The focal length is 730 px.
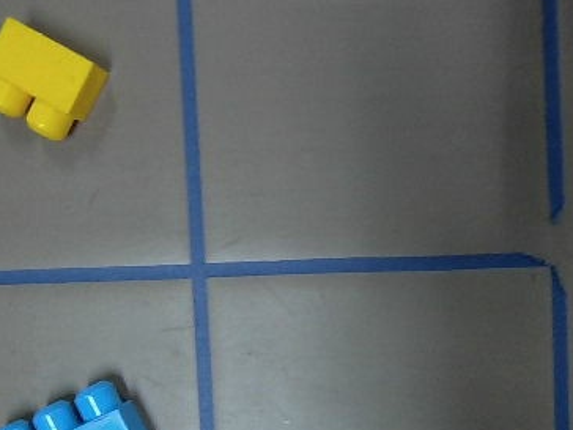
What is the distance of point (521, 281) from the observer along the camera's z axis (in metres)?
0.484

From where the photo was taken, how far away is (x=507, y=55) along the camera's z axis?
0.488 m

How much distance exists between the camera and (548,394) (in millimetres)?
480

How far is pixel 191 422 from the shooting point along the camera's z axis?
1.632 ft

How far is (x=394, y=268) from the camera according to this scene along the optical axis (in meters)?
0.490

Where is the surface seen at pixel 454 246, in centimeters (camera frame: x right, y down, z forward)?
(11.3, 2.1, 48.7)

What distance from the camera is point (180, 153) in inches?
19.76

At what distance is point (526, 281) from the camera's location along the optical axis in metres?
0.483

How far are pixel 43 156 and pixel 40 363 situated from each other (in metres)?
0.143

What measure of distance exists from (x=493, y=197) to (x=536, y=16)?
0.122 metres

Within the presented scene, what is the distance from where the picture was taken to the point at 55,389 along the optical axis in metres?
0.505

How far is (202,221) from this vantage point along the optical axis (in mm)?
500

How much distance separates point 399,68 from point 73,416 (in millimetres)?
319

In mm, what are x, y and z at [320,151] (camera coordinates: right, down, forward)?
(23, -42, 495)

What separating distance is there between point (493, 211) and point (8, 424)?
1.176 feet

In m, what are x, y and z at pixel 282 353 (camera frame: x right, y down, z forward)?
(-0.003, 0.095, 0.494)

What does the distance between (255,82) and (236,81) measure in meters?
0.013

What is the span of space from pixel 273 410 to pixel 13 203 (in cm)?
22.8
